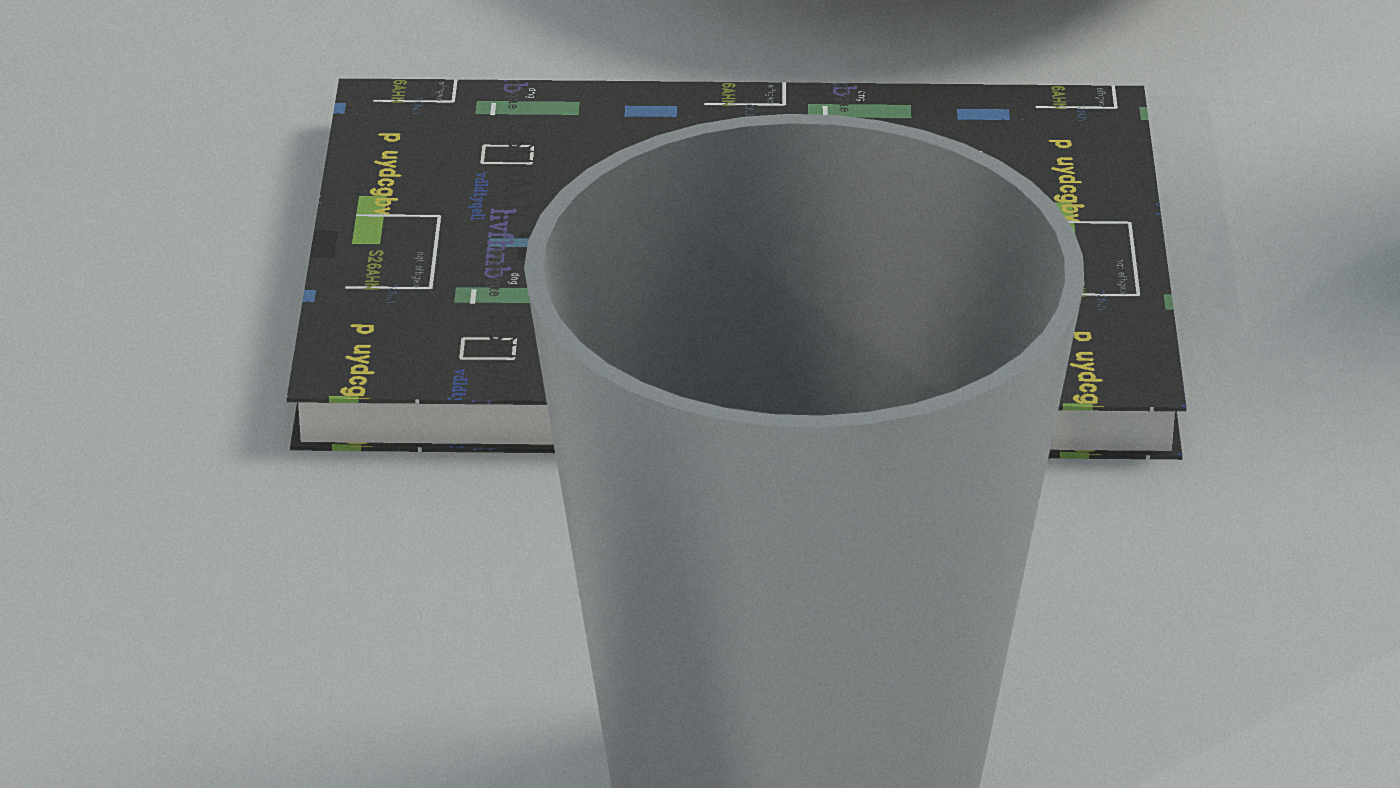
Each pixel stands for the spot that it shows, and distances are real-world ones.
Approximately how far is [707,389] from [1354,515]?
15.0cm

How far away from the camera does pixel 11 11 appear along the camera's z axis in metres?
0.953

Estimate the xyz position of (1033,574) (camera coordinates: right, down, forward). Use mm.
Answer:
(62, 34, 787)

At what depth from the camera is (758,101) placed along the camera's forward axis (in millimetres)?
898

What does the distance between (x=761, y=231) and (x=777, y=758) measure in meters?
0.091

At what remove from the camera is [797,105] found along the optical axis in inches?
35.32

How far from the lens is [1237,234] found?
2.886 feet

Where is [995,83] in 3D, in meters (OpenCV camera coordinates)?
(0.065, -0.068, 0.928)

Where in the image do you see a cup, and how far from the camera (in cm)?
(801, 528), 64.5 cm

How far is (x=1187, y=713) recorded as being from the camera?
0.754m

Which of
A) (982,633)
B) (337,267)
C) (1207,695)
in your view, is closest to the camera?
(982,633)

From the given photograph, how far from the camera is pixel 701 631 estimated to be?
66.5 cm

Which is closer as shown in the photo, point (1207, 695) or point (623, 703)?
point (623, 703)

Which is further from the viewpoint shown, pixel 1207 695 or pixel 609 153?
pixel 609 153

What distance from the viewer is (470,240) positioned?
85.5 centimetres

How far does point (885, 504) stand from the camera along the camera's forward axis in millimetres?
643

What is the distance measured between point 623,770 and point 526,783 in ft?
0.122

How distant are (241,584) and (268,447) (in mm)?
43
